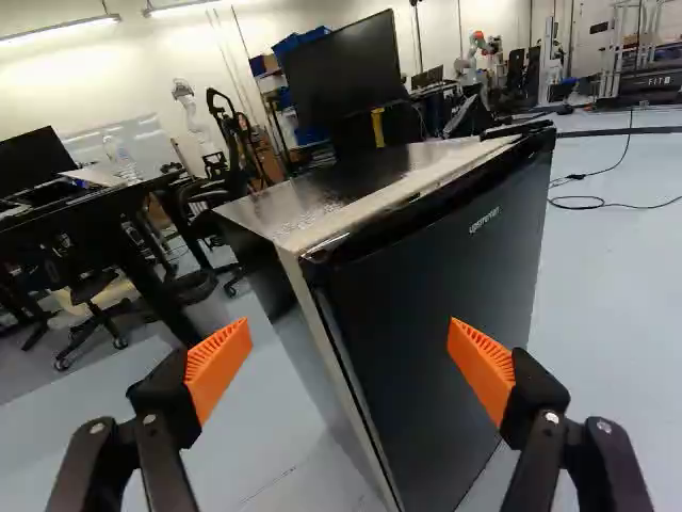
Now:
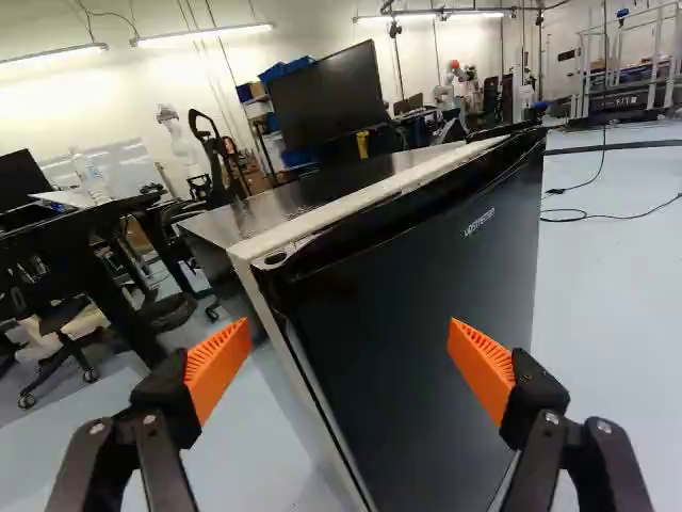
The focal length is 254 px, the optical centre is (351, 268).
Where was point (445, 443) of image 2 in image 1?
[445, 406]
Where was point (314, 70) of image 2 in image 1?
[330, 43]
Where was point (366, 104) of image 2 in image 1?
[382, 78]
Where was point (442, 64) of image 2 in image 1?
[465, 35]
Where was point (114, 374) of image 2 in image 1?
[143, 342]
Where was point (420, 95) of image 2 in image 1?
[440, 68]
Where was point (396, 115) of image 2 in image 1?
[414, 90]
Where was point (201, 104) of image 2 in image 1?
[215, 78]
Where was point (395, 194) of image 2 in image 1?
[413, 196]
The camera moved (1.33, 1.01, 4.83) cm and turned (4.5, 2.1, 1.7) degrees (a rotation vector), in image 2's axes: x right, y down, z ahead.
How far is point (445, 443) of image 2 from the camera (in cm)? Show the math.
Same point in image 1: (445, 406)
Lens distortion: small
Without the rotation = (445, 406) rotated by (-4.5, -2.1, -1.7) degrees = (443, 428)
Disparity in y = 428 - 443 = -15 px
Pixels from centre = 428 - 268 = 160 px
Depth = (focal length · move down - pixels from centre · move ahead) / disparity = (254 · 1.01 - 160 · 4.83) / (-15) = (256.54 - 772.8) / (-15) = -516.26 / (-15) = 34.4 cm
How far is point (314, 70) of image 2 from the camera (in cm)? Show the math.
Same point in image 1: (330, 43)
Lens distortion: small
Without the rotation = (330, 43) rotated by (-4.5, -2.1, -1.7) degrees = (316, 76)
Disparity in y = 76 - 70 = 6 px, too small to triangulate
Depth by eye ≈ 251.9 cm
